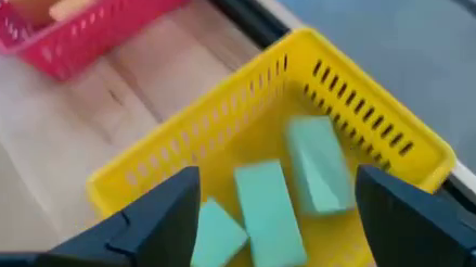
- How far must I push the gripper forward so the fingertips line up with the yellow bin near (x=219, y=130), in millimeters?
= 110
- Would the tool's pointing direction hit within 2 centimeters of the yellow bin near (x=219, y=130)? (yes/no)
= no
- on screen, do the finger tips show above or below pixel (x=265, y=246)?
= above
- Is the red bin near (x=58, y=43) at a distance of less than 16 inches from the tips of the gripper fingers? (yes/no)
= yes
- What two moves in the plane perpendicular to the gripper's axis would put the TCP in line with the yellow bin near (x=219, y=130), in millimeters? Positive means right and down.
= [-29, 28]
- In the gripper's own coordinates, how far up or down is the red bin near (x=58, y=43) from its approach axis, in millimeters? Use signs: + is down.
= -22
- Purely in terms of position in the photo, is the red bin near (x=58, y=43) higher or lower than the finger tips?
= higher
